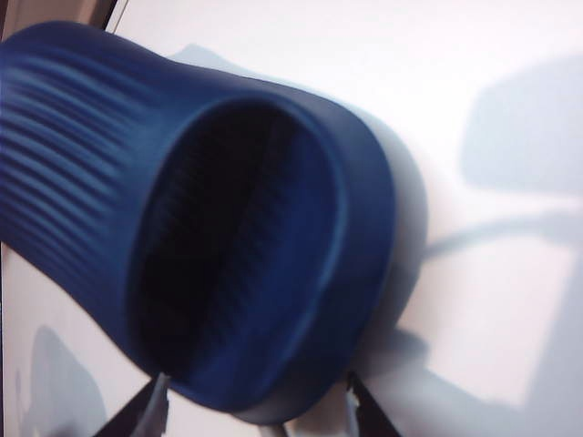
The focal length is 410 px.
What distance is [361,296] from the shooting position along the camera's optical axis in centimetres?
9.8

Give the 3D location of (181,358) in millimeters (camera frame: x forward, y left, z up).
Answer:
(137, 38, -46)

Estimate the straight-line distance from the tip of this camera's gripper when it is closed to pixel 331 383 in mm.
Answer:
22

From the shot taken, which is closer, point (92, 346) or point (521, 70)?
point (521, 70)

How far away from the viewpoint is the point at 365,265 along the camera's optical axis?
0.097m

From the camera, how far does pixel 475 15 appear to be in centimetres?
10.0

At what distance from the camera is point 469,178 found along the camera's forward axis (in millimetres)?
99

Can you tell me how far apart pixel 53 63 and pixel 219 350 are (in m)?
0.107

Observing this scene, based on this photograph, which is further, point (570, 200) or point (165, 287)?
point (165, 287)

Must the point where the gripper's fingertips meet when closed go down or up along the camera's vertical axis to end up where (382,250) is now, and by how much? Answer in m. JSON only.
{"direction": "up", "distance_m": 0.029}

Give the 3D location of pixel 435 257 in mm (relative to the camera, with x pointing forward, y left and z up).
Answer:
(105, -35, -10)

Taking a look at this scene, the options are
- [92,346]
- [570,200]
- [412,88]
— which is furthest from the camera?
[92,346]

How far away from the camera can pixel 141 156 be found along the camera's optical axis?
4.53 inches

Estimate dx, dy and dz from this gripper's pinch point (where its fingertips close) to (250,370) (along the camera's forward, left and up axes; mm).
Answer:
(20, 4, -6)

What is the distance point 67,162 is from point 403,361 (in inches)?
4.53

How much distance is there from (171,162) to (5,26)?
421 mm

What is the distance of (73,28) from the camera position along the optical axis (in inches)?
5.77

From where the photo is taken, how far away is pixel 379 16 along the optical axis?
0.123 m

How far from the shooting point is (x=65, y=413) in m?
0.391

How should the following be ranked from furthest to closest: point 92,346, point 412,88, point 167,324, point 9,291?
point 9,291
point 92,346
point 167,324
point 412,88

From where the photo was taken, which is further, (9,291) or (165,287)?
(9,291)

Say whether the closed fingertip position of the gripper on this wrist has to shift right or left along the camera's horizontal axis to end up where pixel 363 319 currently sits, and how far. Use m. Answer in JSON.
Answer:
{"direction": "right", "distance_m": 0.025}

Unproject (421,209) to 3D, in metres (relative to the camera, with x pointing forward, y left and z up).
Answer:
(0.109, -0.033, 0.002)

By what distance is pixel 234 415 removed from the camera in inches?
4.74

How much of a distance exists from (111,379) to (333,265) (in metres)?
0.262

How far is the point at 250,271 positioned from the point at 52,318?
1.355 feet
